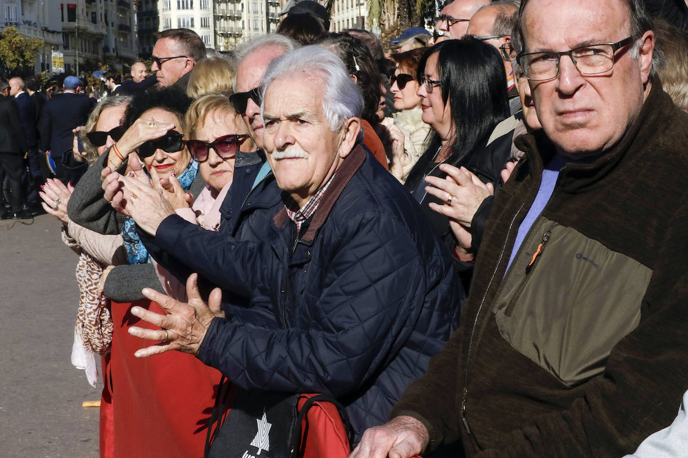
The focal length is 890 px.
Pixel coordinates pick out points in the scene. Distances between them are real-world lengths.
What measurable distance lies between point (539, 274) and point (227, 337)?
97 cm

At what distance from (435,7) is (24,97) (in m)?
8.16

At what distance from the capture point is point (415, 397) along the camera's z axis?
2.47 m

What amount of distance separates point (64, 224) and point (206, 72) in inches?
46.5

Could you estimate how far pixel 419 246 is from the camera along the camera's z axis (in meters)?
2.64

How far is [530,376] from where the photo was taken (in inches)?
85.6

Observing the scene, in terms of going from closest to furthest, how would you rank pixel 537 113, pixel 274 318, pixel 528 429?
pixel 528 429, pixel 537 113, pixel 274 318

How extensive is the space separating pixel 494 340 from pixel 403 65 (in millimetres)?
3435

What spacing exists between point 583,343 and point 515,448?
0.29 metres

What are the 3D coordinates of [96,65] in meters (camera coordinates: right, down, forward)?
(-22.02, -14.57, 78.84)

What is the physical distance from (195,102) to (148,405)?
5.19 ft

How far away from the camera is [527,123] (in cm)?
327

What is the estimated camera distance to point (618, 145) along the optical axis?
2.19 meters

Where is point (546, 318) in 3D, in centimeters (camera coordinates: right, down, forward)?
(49, 22, 215)

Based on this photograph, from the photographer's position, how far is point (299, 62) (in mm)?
2972

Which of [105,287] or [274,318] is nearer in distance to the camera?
[274,318]

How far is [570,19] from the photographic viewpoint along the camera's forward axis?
2.33m

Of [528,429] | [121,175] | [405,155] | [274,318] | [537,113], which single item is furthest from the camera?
[405,155]

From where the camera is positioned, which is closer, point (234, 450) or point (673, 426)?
point (673, 426)

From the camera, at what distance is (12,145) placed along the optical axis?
15.4 m

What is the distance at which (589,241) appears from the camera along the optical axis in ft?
6.93

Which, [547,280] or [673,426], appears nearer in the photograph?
[673,426]

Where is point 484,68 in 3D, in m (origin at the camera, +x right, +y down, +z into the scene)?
(0.63, -0.72, 3.96)
